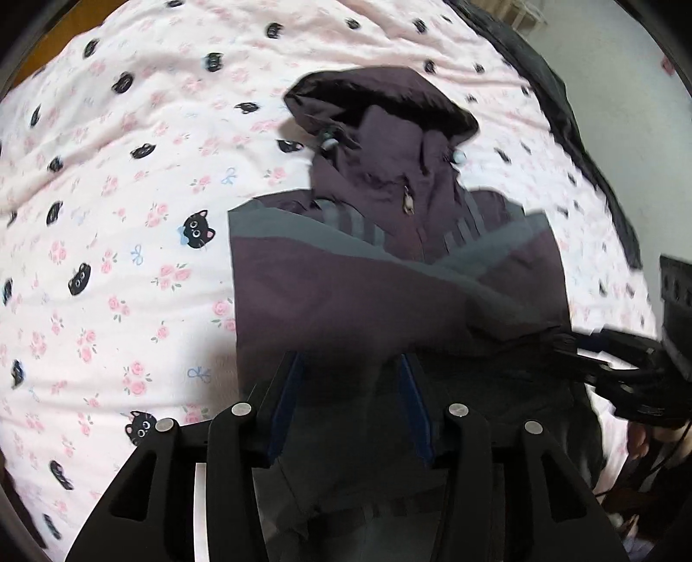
pixel (x=333, y=284) depth estimate:
14.4 cm.
distance pixel (x=539, y=241) to pixel (x=321, y=178):
19.3 cm.
depth reading for pixel (x=389, y=72):
20.3 cm.
pixel (x=321, y=178) observed depth:
18.3 cm.
distance from pixel (x=496, y=271) to pixel (x=273, y=277):
16.1 cm.
pixel (x=496, y=271) or pixel (x=273, y=277) in front:
Pixel (x=273, y=277).
